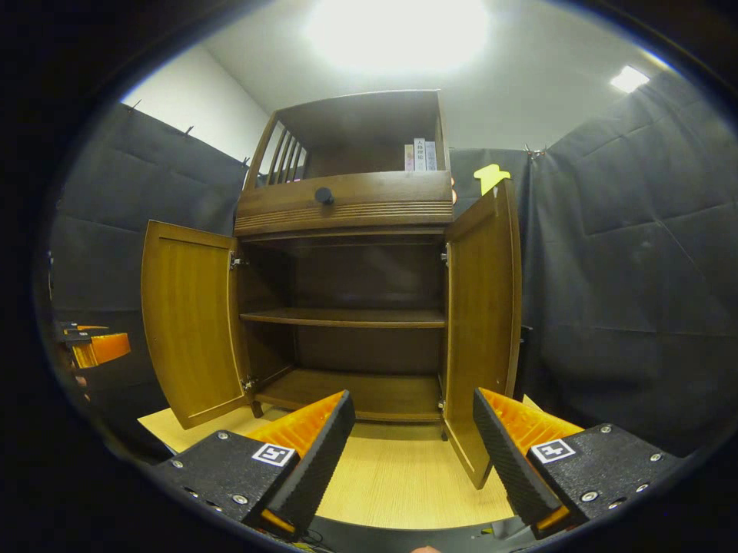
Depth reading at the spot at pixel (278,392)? I'd say 663 millimeters.
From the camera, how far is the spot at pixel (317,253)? 956 millimeters.
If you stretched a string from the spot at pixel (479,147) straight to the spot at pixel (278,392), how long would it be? Estimated: 1701 millimeters.
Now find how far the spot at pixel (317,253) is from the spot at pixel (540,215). Best guess: 1040 millimeters.
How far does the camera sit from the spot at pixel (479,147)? 1218 millimeters, roughly.
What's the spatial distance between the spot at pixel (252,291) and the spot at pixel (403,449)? Around 655 millimeters, point to point.
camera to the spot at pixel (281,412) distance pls Close to 660 millimeters.
